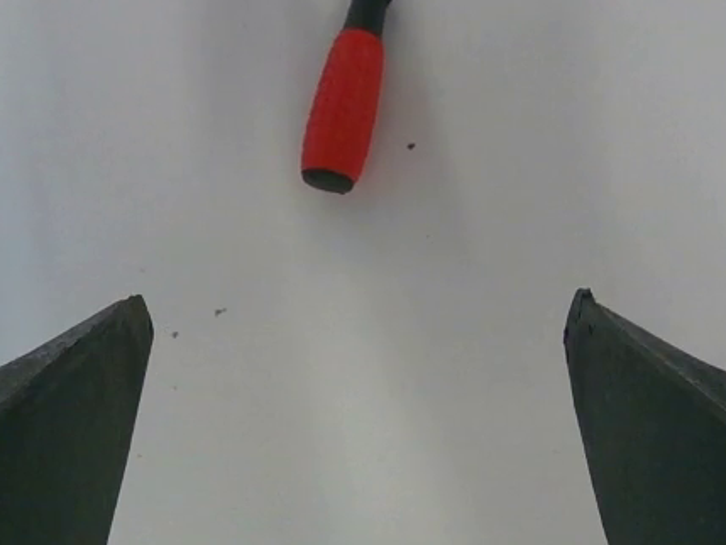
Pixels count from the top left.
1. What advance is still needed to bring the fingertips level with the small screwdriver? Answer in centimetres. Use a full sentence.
Ignoring sideways offset, the small screwdriver is ahead of the fingertips along the gripper's pointing direction by 10.6 cm.
